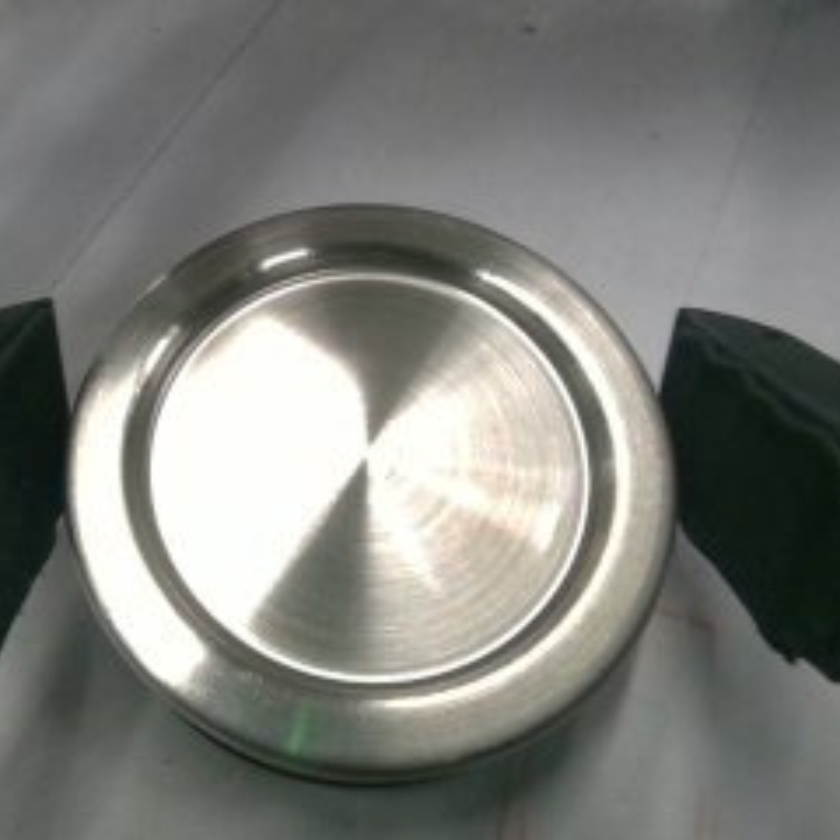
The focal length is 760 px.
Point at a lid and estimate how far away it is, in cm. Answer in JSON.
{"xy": [369, 474], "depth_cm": 8.2}
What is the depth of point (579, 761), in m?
0.090
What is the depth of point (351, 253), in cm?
9.6
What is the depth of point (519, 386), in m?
0.085
